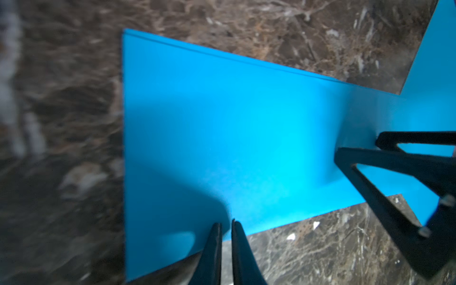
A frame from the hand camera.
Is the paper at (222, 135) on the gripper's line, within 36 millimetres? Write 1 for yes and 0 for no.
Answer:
0
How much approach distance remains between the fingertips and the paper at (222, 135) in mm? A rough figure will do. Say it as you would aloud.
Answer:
Twenty-three millimetres
